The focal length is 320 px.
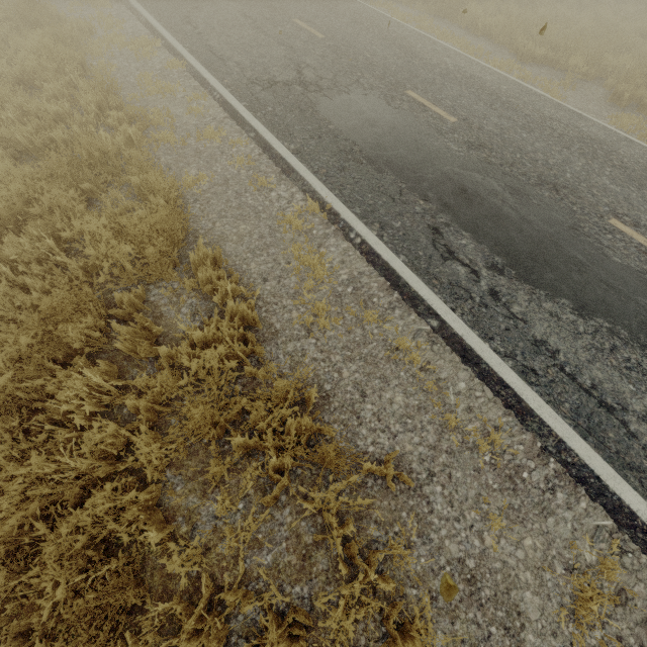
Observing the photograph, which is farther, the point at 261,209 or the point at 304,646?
the point at 261,209

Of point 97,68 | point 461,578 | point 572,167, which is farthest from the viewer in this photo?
point 97,68

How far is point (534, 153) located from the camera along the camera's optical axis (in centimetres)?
624

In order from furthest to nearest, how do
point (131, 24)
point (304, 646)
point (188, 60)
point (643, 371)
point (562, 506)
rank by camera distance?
point (131, 24) > point (188, 60) > point (643, 371) > point (562, 506) > point (304, 646)

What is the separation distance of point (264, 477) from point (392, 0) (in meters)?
17.1

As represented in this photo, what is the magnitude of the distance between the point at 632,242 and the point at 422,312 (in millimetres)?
3727

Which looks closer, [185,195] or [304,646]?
[304,646]

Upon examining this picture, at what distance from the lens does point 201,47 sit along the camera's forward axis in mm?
8023

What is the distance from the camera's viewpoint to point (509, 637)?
2.55 m

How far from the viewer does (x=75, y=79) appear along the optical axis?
6.64 m

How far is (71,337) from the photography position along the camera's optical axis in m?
3.44

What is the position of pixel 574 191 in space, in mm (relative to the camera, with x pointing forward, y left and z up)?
(5602, -4350, 2284)

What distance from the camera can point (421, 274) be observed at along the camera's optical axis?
4402 millimetres

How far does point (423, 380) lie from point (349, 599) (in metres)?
2.11

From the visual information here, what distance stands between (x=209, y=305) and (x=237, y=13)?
10.3m

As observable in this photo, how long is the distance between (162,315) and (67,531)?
223 cm

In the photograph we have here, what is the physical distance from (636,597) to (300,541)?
9.27ft

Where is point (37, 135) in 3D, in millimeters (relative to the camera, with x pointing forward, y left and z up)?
(5195, 4586, 3012)

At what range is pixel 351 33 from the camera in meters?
9.16

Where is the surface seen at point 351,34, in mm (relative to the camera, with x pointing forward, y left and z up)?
(9109, -783, 8127)

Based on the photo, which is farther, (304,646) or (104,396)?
(104,396)

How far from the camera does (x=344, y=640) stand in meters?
2.36

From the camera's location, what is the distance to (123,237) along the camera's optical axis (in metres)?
4.30
